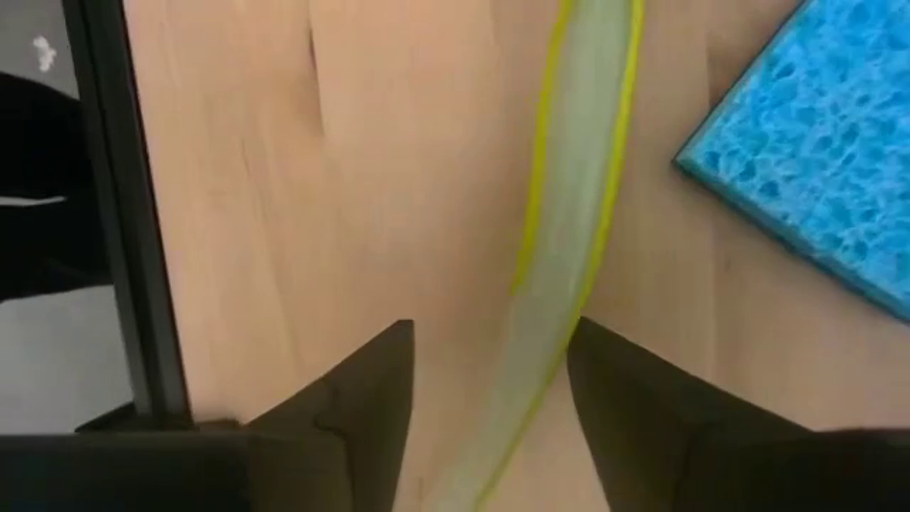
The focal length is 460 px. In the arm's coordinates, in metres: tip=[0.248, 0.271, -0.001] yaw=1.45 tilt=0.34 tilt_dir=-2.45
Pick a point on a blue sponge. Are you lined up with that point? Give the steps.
Blue sponge: pixel (798, 150)
Where the gripper would land: (499, 329)
Error right in the picture ≈ 0.057 m
Error up in the picture ≈ 0.041 m
Picture right, in the arm's axes = (cos(yaw), sin(yaw)) = (cos(1.45), sin(1.45)) = (0.121, 0.993)
Picture up, in the arm's axes = (-sin(yaw), cos(yaw)) = (-0.993, 0.121)
Move = error right * picture right + error up * picture up = 0.057 * (0.121, 0.993) + 0.041 * (-0.993, 0.121) = (-0.034, 0.062) m
Target = tip + move = (0.248, 0.271) + (-0.034, 0.062) = (0.214, 0.333) m
Distance to move = sqrt((-0.034)^2 + 0.062^2) = 0.071 m
Lined up (within 0.02 m)? 0.071 >= 0.02, so no
